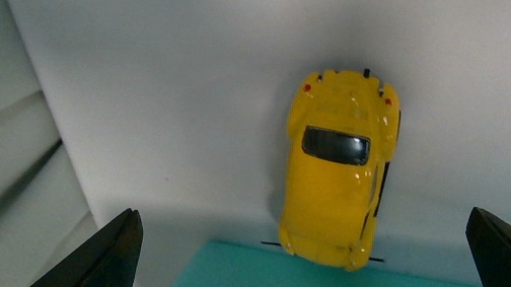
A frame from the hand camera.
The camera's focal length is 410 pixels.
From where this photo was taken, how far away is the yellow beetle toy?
Roughly 6.0 inches
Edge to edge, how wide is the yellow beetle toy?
Roughly 1.6 inches
